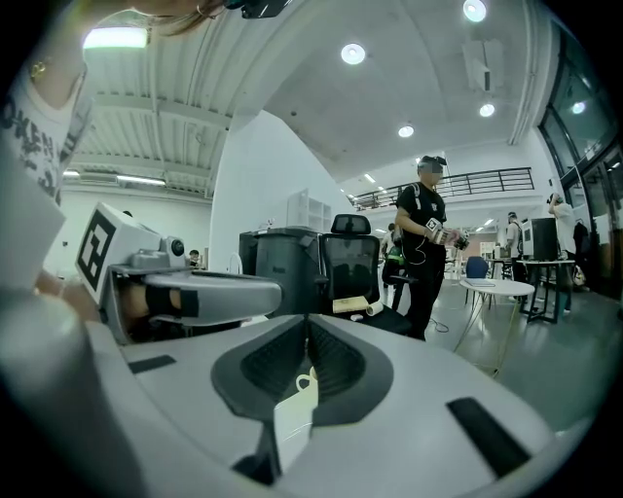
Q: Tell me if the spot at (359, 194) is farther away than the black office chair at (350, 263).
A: Yes.
